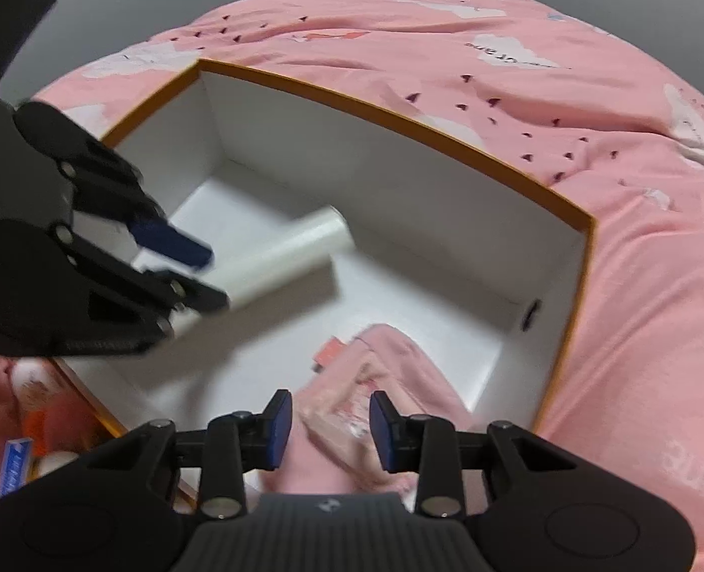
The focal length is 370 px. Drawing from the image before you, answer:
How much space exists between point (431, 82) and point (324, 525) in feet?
1.243

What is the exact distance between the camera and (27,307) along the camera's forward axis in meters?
0.079

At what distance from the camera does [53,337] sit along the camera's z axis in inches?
3.38

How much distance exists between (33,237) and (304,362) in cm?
18.5

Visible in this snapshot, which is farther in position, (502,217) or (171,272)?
(502,217)

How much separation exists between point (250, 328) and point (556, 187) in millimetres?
290

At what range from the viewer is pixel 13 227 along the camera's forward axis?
0.283ft

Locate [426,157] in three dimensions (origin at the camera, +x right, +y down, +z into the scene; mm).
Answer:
(45, -76, 210)

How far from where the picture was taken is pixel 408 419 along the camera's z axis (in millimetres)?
101

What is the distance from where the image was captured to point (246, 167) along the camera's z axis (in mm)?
328

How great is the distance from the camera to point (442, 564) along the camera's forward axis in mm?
38

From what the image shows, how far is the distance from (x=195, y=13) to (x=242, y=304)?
60.63 inches

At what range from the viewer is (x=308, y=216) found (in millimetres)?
304

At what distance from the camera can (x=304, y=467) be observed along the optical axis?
186mm

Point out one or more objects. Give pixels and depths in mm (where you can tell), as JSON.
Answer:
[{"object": "bedspread", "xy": [589, 123], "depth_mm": 373}, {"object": "blue packet", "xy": [13, 469]}, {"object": "carton", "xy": [289, 254], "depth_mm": 224}, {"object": "pouch", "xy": [389, 369], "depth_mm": 211}]

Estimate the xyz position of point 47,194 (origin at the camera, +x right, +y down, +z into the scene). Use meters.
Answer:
(-0.116, -0.038, 0.105)

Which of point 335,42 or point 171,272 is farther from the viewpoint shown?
point 335,42

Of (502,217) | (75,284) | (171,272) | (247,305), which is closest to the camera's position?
(75,284)
